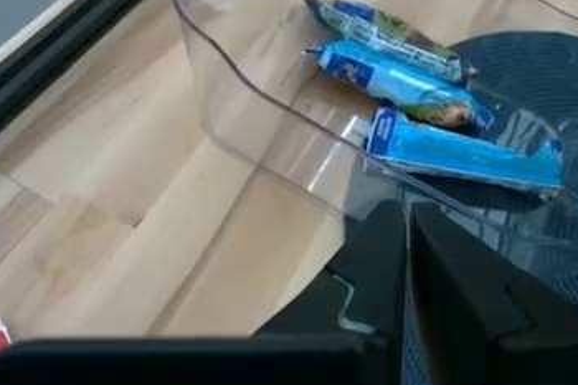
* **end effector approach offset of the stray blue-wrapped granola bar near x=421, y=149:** 21 cm
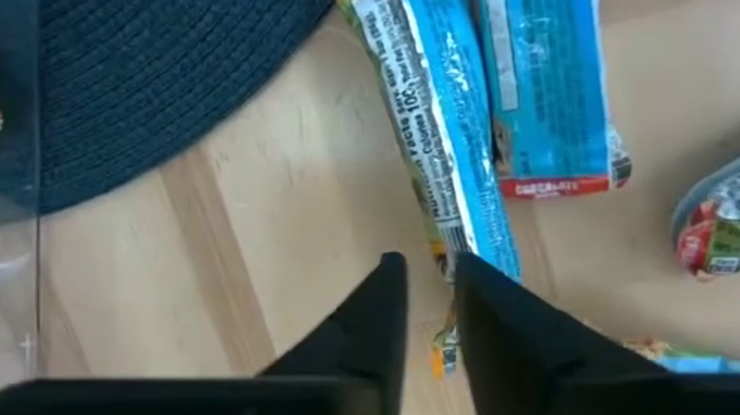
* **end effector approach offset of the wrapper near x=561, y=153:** 4 cm
